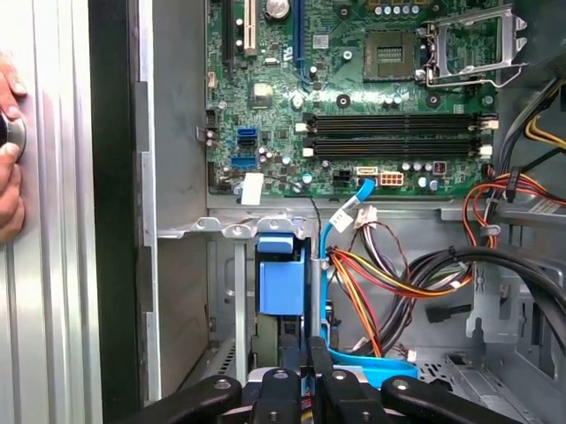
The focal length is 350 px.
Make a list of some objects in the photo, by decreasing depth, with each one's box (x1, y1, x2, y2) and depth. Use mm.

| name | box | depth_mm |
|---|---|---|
| open metal computer case | [0, 0, 566, 424] | 356 |
| green motherboard | [206, 0, 499, 198] | 299 |
| black RAM slot | [307, 139, 478, 160] | 296 |
| black RAM slot | [221, 0, 234, 78] | 294 |
| black RAM slot | [303, 114, 493, 136] | 289 |
| black cable bundle | [486, 79, 562, 221] | 268 |
| metal CPU socket bracket | [426, 5, 528, 87] | 260 |
| black cable bundle | [352, 247, 566, 356] | 205 |

